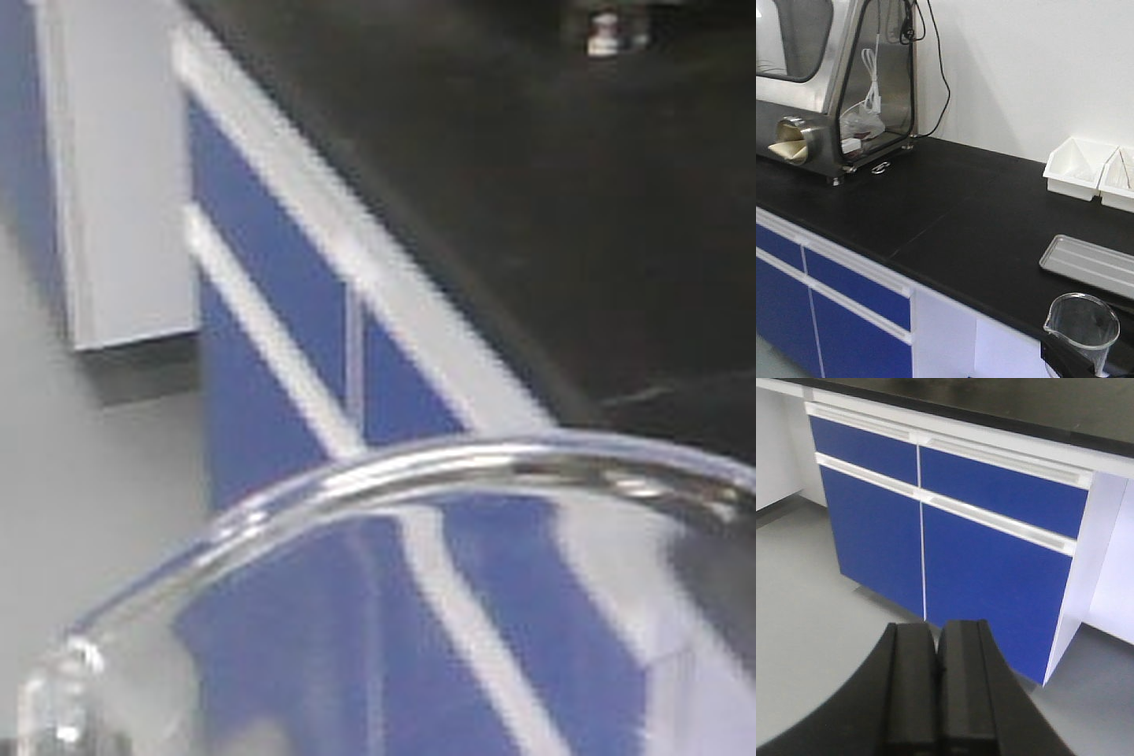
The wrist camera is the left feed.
(1) So how far away from us is pixel (129, 134) in this picture?
(A) 115.2cm
(B) 64.9cm
(C) 204.4cm
Solution: C
(2) So how far away from us is pixel (522, 361) in this picture?
(A) 49.5cm
(B) 32.0cm
(C) 76.8cm
(D) 20.6cm
Solution: C
(3) is pixel (408, 94) behind pixel (426, 704) depth-wise
(A) No
(B) Yes
Solution: B
(4) I want to know how far pixel (626, 614) is from the camera.
(A) 20.5cm
(B) 12.9cm
Solution: B
(5) depth of pixel (62, 162)
(A) 98.9cm
(B) 418.3cm
(C) 860.4cm
(D) 203.4cm
Solution: D
(6) Camera distance of pixel (262, 394)?
(A) 83.8cm
(B) 130.2cm
(C) 202.5cm
(D) 314.8cm
Solution: B
